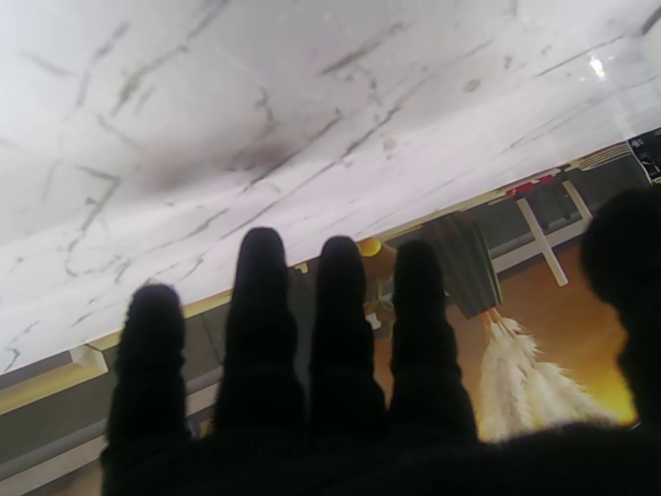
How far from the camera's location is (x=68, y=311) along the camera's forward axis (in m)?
0.224

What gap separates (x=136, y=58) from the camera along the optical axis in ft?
0.256

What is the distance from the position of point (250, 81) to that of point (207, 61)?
13 mm

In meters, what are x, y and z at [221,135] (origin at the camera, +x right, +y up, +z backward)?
(-0.032, 0.034, -0.115)

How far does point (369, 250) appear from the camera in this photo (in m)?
0.622

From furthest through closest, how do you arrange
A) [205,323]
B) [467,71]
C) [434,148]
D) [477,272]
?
1. [477,272]
2. [205,323]
3. [434,148]
4. [467,71]

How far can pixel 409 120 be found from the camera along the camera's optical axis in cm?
15.3

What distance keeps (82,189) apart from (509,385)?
2.342ft

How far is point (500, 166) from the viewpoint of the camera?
29.6 cm

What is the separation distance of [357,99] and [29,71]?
0.275 feet

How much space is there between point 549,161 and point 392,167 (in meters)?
0.239

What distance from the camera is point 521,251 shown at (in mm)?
708

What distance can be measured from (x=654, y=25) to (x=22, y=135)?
0.222 meters

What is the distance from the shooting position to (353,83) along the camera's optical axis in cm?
11.4

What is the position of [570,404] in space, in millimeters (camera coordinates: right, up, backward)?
(440, -287, -660)

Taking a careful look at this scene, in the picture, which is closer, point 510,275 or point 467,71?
point 467,71

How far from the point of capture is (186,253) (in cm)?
20.8

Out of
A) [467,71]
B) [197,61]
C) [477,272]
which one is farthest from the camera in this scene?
[477,272]

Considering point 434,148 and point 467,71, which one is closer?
point 467,71

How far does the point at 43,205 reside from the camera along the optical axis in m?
0.114

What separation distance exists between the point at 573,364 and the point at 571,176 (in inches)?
14.82

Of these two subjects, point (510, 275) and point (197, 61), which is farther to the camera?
point (510, 275)

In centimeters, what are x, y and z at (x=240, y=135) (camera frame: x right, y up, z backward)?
(-2.8, 3.5, -11.8)
